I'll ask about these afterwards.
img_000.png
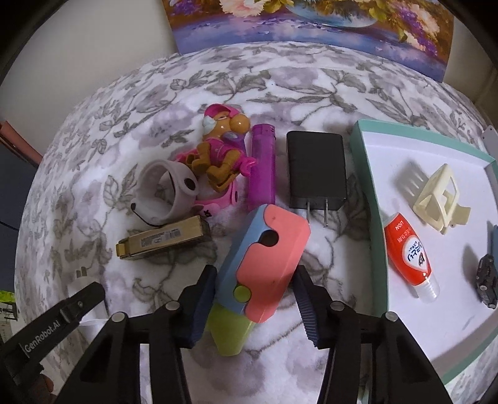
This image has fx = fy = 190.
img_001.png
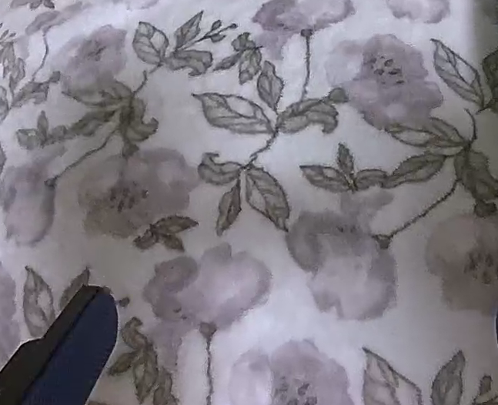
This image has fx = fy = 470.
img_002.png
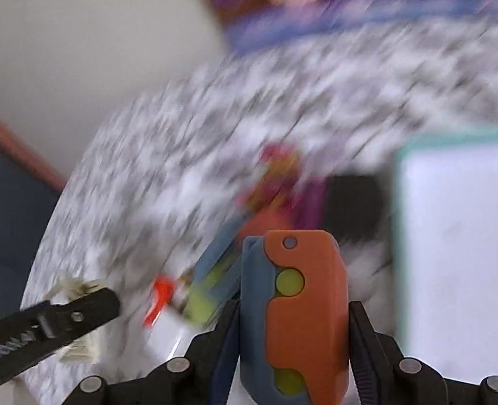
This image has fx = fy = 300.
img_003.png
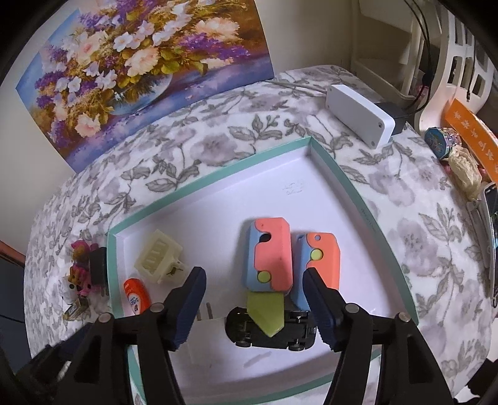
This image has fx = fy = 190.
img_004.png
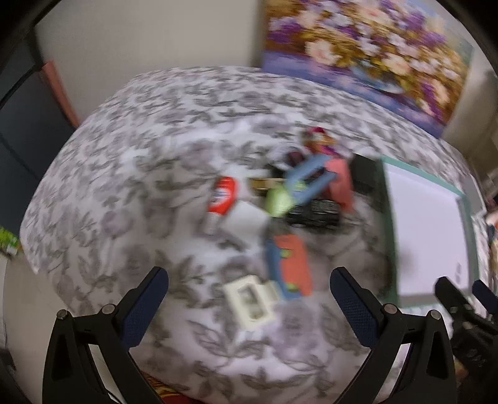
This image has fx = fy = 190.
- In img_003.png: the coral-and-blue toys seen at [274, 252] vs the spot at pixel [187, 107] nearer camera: coral-and-blue toys seen at [274, 252]
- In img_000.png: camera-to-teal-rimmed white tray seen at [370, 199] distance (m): 0.111
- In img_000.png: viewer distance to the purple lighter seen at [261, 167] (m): 0.142
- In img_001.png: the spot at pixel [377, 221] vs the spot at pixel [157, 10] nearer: spot at pixel [377, 221]
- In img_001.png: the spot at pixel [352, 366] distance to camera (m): 0.218
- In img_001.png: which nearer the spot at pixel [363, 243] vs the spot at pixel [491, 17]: spot at pixel [363, 243]
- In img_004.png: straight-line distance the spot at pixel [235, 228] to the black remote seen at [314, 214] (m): 0.092
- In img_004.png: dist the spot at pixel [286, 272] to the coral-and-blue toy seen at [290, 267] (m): 0.007
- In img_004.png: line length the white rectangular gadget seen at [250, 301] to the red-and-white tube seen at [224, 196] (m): 0.123
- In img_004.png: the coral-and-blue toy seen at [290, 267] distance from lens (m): 0.191
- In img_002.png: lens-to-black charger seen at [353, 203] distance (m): 0.206
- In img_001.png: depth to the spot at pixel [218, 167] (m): 0.276
